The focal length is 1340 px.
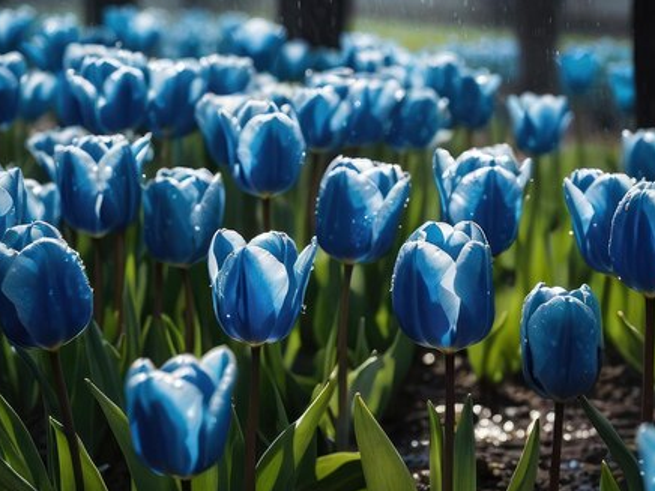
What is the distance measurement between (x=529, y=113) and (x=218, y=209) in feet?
5.12

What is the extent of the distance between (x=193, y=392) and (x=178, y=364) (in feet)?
0.14

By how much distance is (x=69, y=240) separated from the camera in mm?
3065

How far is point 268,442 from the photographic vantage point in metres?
2.33

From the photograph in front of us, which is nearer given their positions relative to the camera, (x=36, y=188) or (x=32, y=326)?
(x=32, y=326)

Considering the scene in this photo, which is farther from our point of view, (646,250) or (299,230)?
(299,230)

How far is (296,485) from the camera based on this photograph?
2.19m

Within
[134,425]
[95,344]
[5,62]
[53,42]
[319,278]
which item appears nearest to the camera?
[134,425]

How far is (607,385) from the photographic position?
328 centimetres

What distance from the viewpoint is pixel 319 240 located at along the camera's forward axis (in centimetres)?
220

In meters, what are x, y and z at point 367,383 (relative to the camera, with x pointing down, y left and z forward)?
(0.26, -0.07, 2.53)

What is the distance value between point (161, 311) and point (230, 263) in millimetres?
933

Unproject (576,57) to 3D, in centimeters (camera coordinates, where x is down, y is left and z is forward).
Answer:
(-73, -96, 518)

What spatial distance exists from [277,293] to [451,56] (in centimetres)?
270

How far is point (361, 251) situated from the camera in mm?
2154

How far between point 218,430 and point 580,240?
80cm

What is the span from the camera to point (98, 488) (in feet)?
6.32

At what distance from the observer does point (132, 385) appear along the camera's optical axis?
147 centimetres

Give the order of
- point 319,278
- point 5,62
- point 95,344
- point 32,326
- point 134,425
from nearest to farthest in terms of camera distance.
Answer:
point 134,425 → point 32,326 → point 95,344 → point 319,278 → point 5,62

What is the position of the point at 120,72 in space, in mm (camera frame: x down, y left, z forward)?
(-392, 469, 3052)

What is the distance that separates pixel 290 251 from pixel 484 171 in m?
0.58

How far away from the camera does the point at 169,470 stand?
5.03 feet

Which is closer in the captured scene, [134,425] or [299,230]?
[134,425]
